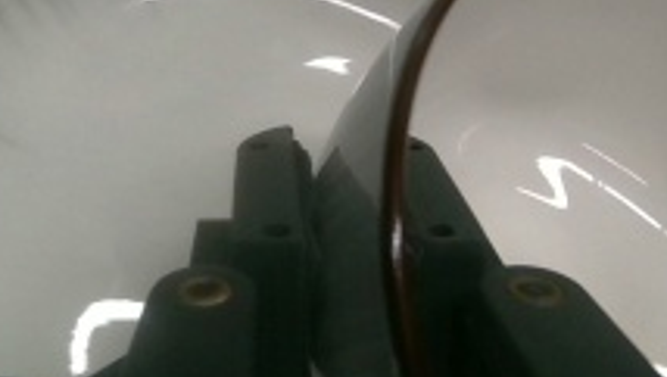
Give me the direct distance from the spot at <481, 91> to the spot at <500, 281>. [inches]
2.8 in
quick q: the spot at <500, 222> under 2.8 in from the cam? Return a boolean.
false
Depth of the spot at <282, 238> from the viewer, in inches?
3.1 in
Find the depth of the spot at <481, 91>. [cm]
13.8 cm
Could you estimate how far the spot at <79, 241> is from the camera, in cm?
13.3 cm
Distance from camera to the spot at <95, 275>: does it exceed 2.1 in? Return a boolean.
true
